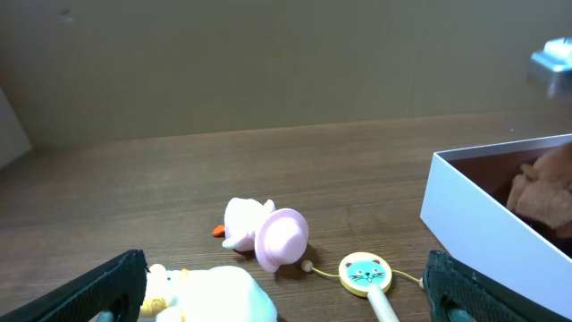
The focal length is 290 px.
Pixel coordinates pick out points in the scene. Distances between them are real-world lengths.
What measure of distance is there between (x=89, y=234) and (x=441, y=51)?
661 mm

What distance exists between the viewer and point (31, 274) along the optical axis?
1.056ft

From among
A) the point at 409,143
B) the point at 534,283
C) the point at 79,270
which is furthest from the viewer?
the point at 409,143

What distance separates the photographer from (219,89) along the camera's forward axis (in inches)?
22.86

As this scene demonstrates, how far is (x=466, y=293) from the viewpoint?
73 millimetres

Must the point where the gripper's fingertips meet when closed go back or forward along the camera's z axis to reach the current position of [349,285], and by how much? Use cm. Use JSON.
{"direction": "forward", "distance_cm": 17.6}

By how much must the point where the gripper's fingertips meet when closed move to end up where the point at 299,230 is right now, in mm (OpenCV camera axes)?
(13, 33, 188)

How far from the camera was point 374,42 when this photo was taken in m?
0.545

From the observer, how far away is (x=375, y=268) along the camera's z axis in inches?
11.19

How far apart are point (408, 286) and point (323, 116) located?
0.406 metres

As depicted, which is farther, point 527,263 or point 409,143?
point 409,143

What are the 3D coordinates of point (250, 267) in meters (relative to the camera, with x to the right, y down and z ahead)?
(-0.039, 0.113, 0.308)

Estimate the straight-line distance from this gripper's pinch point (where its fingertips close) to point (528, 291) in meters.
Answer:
0.215

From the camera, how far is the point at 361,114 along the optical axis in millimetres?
617

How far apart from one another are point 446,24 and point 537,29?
0.177 metres

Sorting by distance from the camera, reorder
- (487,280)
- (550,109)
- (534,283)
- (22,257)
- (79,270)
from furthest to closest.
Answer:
(550,109) → (22,257) → (79,270) → (534,283) → (487,280)

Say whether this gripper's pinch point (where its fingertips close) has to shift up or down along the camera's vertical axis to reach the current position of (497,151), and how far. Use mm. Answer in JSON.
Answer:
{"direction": "up", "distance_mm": 45}

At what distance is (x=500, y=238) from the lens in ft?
0.747

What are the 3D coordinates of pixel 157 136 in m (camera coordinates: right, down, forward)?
(-0.281, -0.055, 0.627)

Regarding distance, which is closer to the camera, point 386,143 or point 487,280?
point 487,280

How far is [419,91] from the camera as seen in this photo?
0.596 meters

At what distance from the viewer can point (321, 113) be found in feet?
2.010

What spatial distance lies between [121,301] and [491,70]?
711 mm

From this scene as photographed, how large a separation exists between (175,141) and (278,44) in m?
0.285

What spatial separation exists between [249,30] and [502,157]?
0.440 m

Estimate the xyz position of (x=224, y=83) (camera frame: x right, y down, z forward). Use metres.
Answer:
(-0.124, -0.155, 0.575)

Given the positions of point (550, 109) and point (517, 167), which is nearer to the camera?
point (517, 167)
